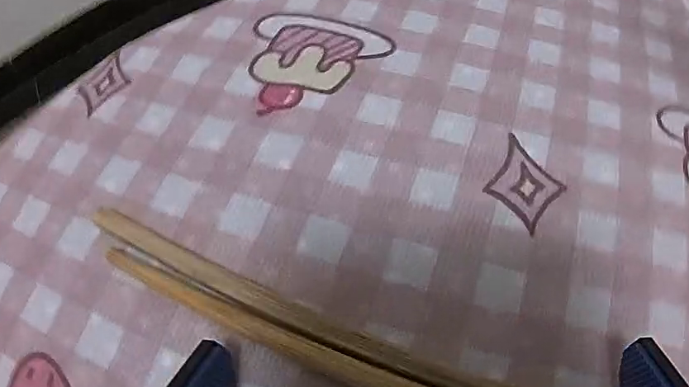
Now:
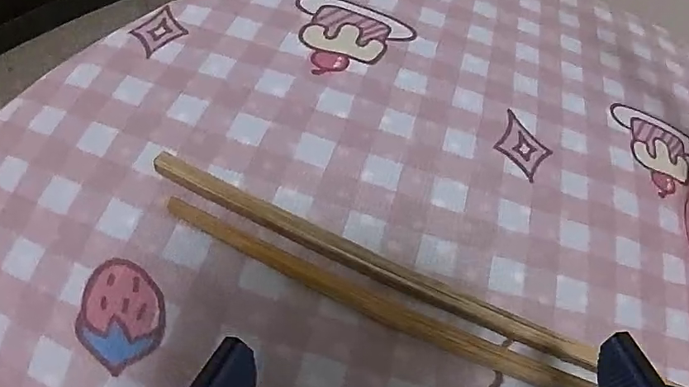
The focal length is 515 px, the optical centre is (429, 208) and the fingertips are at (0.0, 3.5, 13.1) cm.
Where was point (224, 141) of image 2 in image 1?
[148, 212]
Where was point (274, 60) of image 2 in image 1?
[216, 104]
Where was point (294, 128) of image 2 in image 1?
[225, 189]
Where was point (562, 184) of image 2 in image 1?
[577, 233]
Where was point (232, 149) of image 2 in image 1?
[155, 222]
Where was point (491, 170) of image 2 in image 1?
[475, 224]
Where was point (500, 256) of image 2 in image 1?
[473, 348]
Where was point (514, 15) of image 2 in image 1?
[530, 5]
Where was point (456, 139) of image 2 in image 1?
[429, 185]
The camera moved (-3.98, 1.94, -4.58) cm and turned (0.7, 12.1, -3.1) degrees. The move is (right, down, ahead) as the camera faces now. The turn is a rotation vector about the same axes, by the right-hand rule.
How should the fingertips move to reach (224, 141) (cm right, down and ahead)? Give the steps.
In image 1: (148, 212)
Lens distortion: too large to triangulate
Depth by eye: about 15.8 cm
Right of the camera: about -6.7 cm
Down from the camera: about -2.2 cm
From the fingertips = (right, down, depth) - fingertips = (-6.7, -2.2, 15.8) - (0.0, 3.5, 13.1) = (-6.7, -5.7, 2.7) cm
Would the fingertips close on that exact spot? no
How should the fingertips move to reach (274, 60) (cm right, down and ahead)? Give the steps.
In image 1: (216, 104)
Lens distortion: large, but it mostly cancels out here
Without the rotation = (216, 104) rotated by (-0.7, -12.1, 3.1) degrees = (82, 83)
Parallax in x = 82 - 274 = -192 px
Pixels from centre = 82 - 429 = -347 px
Depth = (focal length * move right - pixels from centre * move ahead) / parallax = (515 * (-3.98) - (-347) * (-4.58)) / (-192) = (-2049.7 - 1589.26) / (-192) = -3638.96 / (-192) = 19.0 cm
Right of the camera: about -6.1 cm
Down from the camera: about -5.8 cm
From the fingertips = (right, down, depth) - fingertips = (-6.1, -5.8, 19.0) - (0.0, 3.5, 13.1) = (-6.1, -9.3, 5.9) cm
Would the fingertips close on that exact spot? no
